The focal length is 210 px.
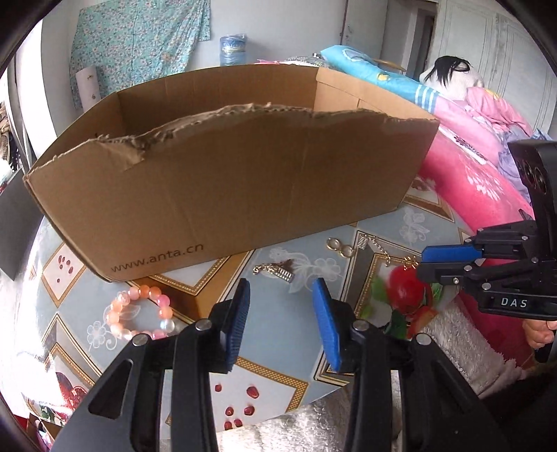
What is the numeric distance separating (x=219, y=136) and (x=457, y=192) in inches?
15.17

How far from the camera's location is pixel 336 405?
0.333 feet

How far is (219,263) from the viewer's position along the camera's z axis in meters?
0.158

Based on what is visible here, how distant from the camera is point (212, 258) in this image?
0.513 ft

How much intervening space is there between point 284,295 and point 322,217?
0.221 ft

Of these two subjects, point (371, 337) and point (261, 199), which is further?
point (261, 199)

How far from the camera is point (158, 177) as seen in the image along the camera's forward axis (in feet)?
0.297

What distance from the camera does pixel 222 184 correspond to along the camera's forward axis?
0.362 feet

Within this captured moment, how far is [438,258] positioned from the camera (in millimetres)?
151

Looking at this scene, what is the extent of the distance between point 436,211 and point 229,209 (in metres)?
0.251

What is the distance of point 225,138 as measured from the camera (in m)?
0.090

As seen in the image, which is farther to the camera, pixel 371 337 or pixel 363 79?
pixel 363 79

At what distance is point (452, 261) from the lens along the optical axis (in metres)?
0.126

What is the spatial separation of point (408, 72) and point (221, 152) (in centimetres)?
393.3

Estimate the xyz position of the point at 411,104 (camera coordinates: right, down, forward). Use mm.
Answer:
(131, -129, 152)

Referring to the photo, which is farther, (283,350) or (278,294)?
(278,294)

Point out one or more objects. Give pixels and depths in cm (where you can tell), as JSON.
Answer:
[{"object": "patterned table", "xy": [279, 351], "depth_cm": 11.9}, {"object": "blue-green floral cloth", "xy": [139, 42]}, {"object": "pink bead bracelet", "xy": [139, 313]}, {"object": "comb charm", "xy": [275, 270], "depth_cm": 15.7}, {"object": "torn cardboard box", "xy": [223, 181], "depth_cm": 10.9}]

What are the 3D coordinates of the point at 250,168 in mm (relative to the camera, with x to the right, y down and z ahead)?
(-15, -35, 108)
